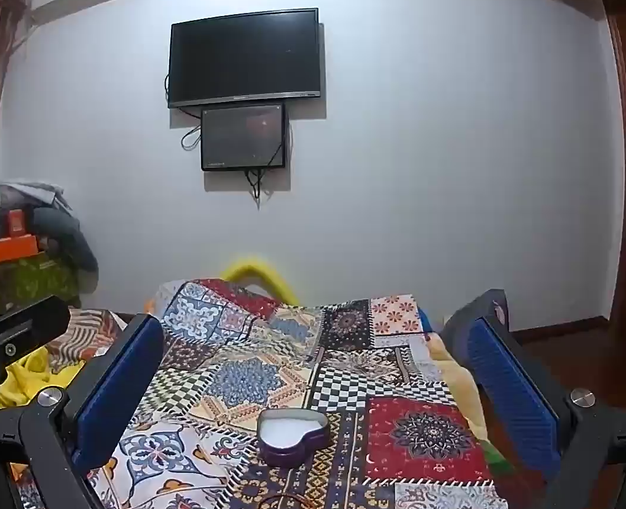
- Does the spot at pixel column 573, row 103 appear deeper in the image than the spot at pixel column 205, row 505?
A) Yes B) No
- A
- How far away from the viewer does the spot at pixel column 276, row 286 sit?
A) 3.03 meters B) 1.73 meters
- B
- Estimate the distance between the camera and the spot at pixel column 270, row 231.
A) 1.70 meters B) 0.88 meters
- A
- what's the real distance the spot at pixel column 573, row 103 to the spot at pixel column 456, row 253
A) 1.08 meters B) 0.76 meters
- A
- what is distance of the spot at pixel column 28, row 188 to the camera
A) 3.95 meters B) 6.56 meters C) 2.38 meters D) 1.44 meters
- D
